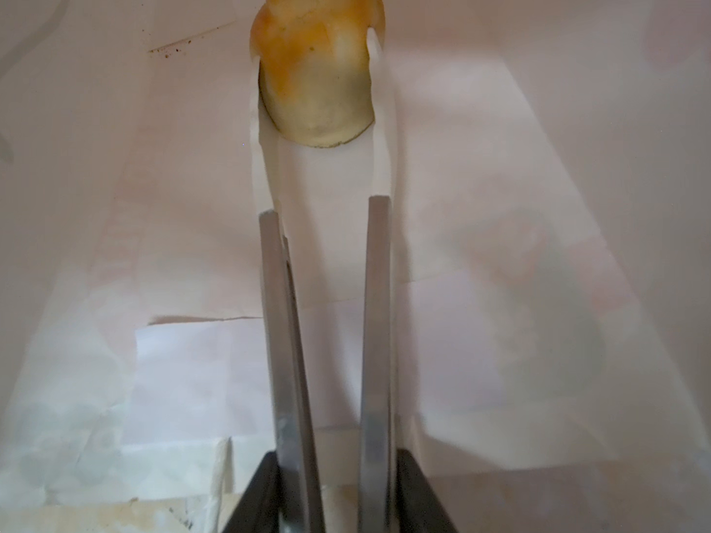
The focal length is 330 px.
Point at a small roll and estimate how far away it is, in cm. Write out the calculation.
Position in the image: (308, 35)
Endpoints: (260, 73), (368, 73)
Span in pixels = 368 - 260 = 108 px
Real span ≈ 4.7 cm
Depth = focal length · real span / span in pixels = 330 · 4.7 / 108 = 14.4 cm
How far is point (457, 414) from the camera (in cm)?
11.7
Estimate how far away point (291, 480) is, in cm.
8.4
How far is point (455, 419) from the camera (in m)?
0.12
